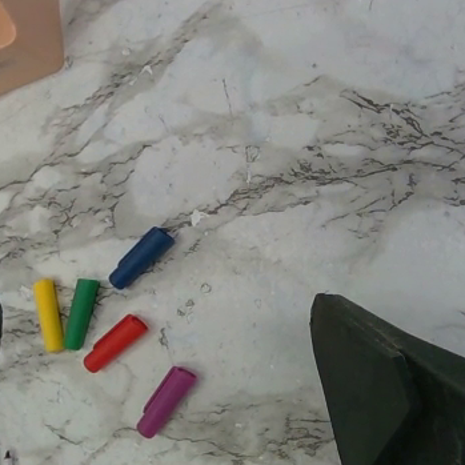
Q: Does the green cap @ (87, 287) lie within pixel columns width / 2 to width?
A: no
Q: With the gripper at the image centre, which of its sides is less likely to bump the blue cap @ (152, 247), right or left?
A: right
